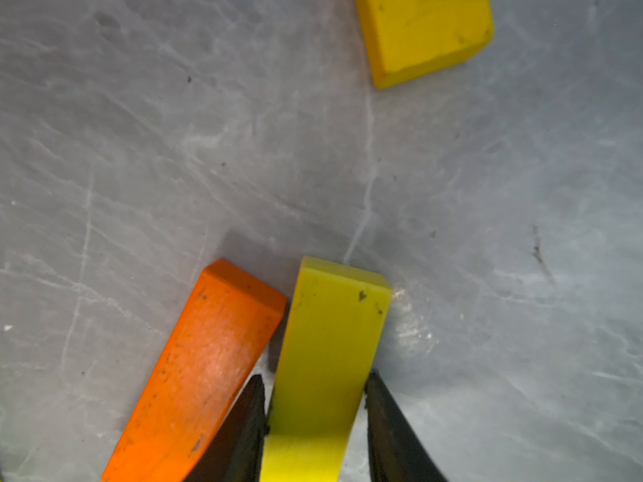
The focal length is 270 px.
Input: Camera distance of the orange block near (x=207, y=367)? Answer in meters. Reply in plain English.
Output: The estimated depth of the orange block near (x=207, y=367) from the camera is 0.089m.
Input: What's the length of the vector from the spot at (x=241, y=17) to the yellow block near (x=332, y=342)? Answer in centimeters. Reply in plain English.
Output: The vector from the spot at (x=241, y=17) to the yellow block near (x=332, y=342) has a length of 9.8cm.
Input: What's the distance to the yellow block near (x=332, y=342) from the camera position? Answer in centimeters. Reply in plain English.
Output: Looking through the camera, the yellow block near (x=332, y=342) is about 8.5cm away.
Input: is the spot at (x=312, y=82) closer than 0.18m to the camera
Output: yes
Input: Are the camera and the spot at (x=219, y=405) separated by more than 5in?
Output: no
